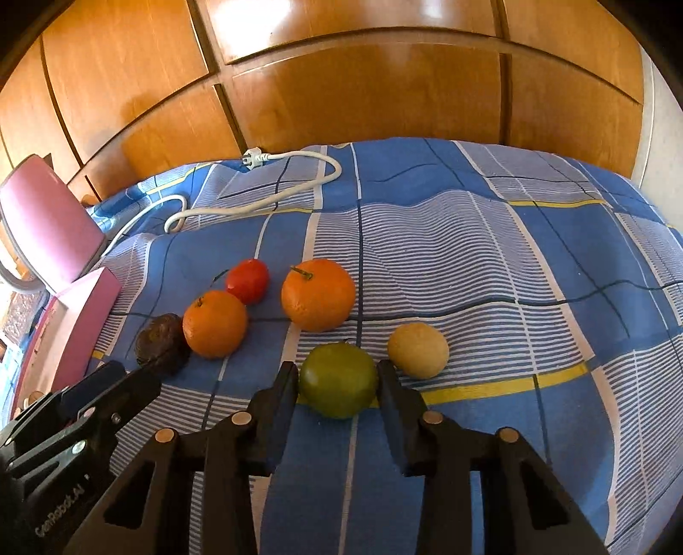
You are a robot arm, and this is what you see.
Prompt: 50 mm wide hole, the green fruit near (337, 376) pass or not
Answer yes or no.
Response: Yes.

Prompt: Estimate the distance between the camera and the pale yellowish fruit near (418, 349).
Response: 104 mm.

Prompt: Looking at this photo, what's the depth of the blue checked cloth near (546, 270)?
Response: 134 mm.

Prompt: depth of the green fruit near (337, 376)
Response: 98 mm.

